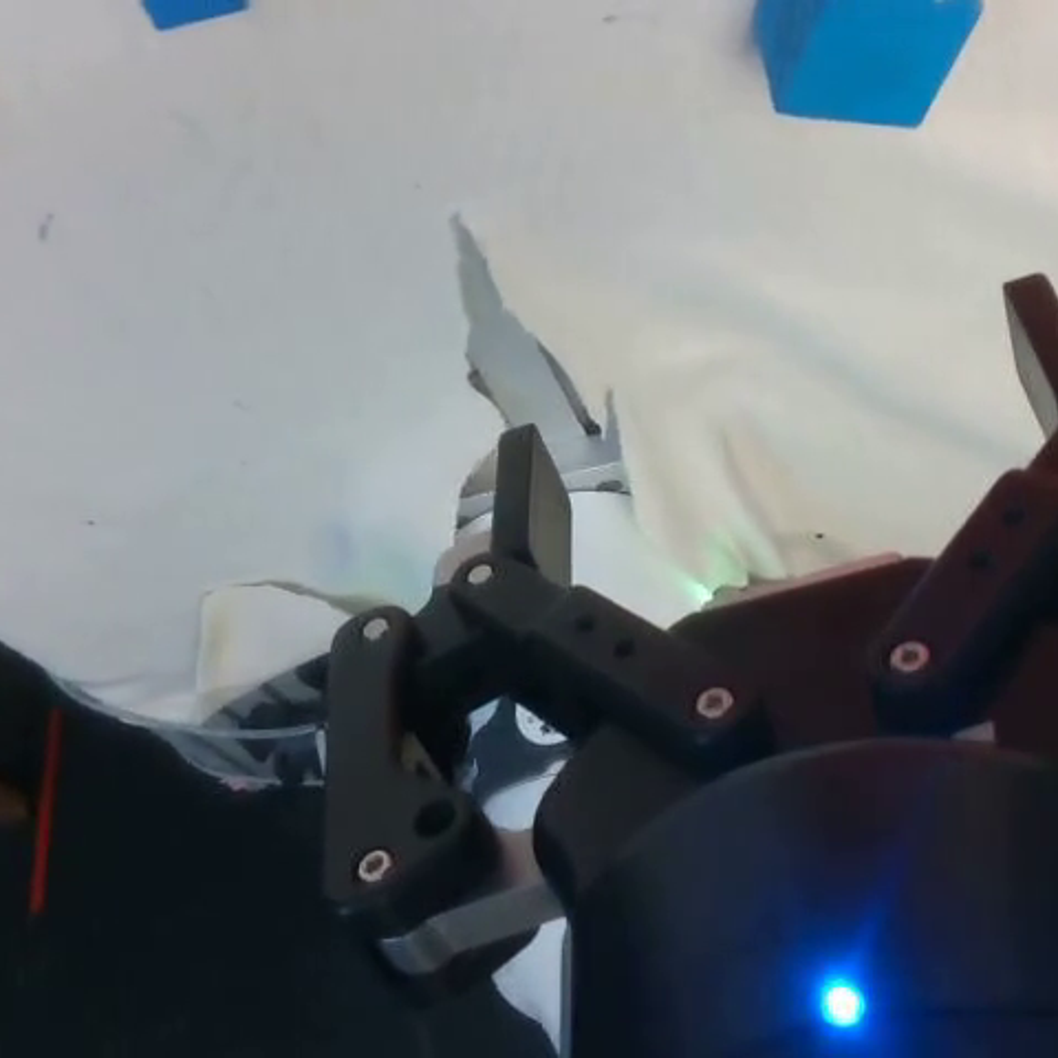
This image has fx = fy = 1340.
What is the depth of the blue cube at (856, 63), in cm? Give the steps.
True span ≈ 5.9 cm
Edge pixels: (763, 63), (955, 63)
Apparent span = 955 - 763 = 192 px
Depth = focal length · true span / apparent span = 1340 · 5.9 / 192 = 41.2 cm
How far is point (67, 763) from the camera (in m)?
1.12
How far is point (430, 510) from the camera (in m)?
0.69
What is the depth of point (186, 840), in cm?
105.4
